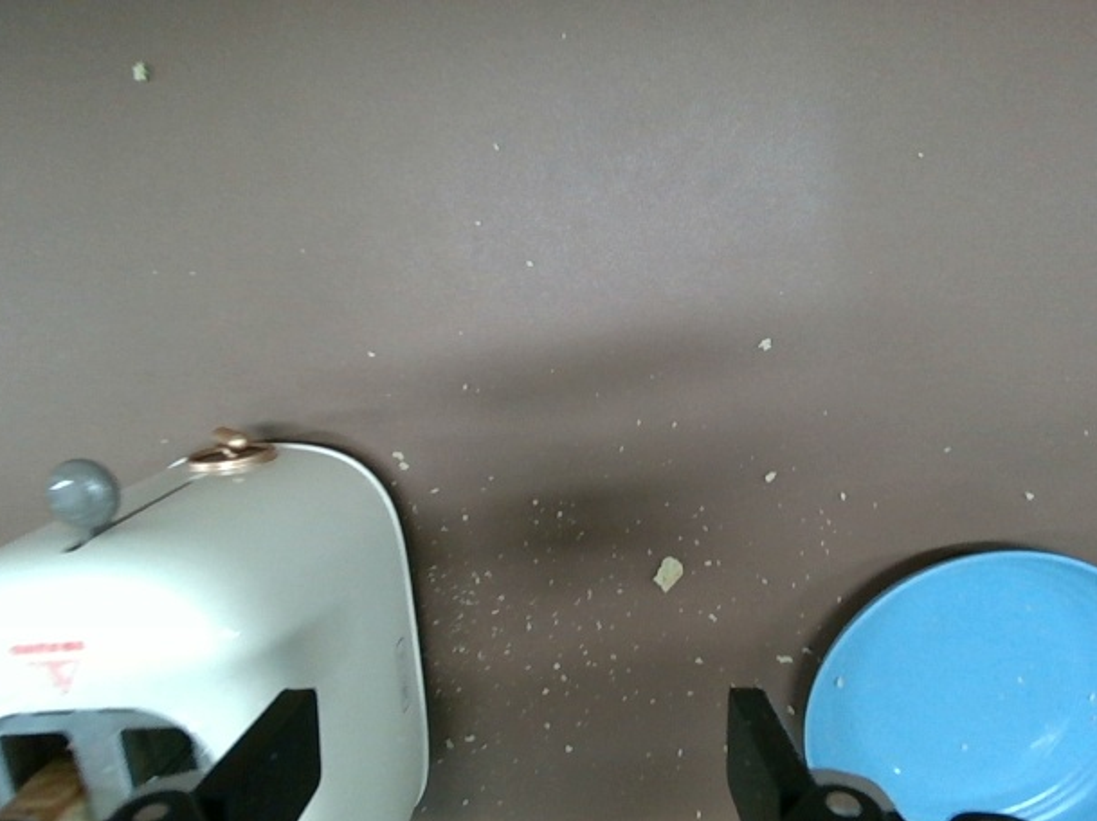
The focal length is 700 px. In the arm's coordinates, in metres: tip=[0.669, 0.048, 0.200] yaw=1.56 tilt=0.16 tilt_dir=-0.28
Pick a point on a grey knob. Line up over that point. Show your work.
Grey knob: at (78, 488)
Going straight down, the gripper lands at: (567, 460)
Gap right in the image ≈ -0.154 m
Gap up in the image ≈ 0.032 m, ignoring height (the point only appears below the landing spot because of the viewpoint)
Image right, in the arm's axes = (cos(yaw), sin(yaw)) = (cos(1.56), sin(1.56)) = (0.011, 1.000)
Image up, in the arm's axes = (-sin(yaw), cos(yaw)) = (-1.000, 0.011)
Move = gap right * image right + gap up * image up = -0.154 * (0.011, 1.000) + 0.032 * (-1.000, 0.011) = (-0.034, -0.154) m
Target = tip + move = (0.669, 0.048) + (-0.034, -0.154) = (0.635, -0.106) m
Length of the move = sqrt((-0.034)^2 + (-0.154)^2) = 0.158 m
Lined up before the move (within 0.02 m)? 0.158 >= 0.02, so no
